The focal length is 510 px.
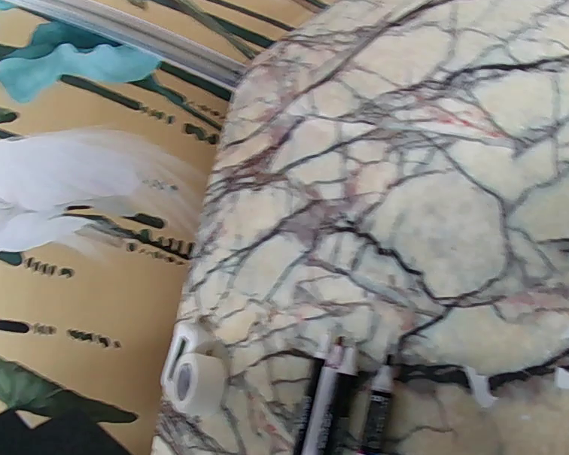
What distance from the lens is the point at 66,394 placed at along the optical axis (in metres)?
0.649

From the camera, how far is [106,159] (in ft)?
2.403

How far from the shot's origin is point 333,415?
34.6 centimetres

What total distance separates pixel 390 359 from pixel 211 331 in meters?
0.293

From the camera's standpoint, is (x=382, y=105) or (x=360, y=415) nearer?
(x=360, y=415)

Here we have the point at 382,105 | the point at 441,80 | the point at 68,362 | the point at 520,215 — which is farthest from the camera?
the point at 68,362

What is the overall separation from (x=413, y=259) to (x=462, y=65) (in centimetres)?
16.1

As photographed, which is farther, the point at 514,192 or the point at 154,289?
the point at 154,289

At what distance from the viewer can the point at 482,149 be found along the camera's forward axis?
0.328 m

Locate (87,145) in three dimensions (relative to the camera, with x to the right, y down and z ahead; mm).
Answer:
(-296, -130, 720)

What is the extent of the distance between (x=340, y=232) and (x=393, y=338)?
0.120 m

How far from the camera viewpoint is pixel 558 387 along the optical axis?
0.741ft

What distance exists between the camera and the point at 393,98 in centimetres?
43.1

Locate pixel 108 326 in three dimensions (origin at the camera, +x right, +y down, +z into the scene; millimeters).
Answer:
(-258, 139, 698)

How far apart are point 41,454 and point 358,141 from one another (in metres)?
0.400

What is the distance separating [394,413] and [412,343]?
4.9 cm

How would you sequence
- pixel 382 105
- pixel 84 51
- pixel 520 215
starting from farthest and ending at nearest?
pixel 84 51, pixel 382 105, pixel 520 215

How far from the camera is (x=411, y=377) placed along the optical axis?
1.035 ft

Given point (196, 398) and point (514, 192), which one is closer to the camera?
point (514, 192)

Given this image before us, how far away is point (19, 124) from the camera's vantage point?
664mm

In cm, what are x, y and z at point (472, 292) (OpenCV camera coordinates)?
(11.6, 3.8, 29.7)

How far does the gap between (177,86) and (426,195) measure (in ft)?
1.877

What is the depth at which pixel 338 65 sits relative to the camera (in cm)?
53.2
